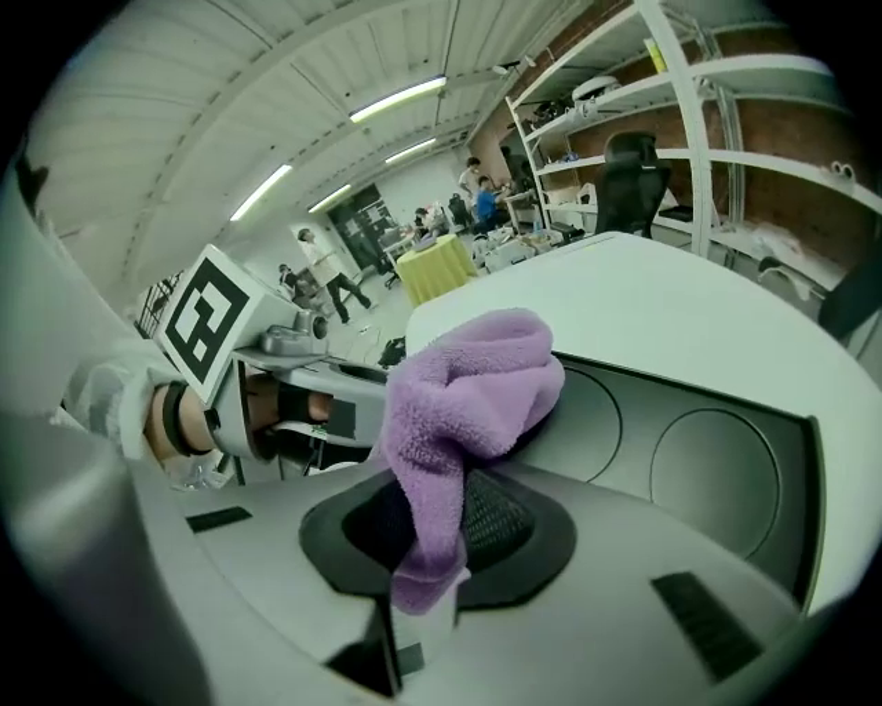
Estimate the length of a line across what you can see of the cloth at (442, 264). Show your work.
Physical size ~ 63.9 cm
Edge pixels: (403, 283), (467, 253)
Size in pixels = sqrt((467 - 403)**2 + (283 - 253)**2) = 71 px
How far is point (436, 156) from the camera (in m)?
4.277
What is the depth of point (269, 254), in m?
3.848
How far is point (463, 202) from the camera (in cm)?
500.3
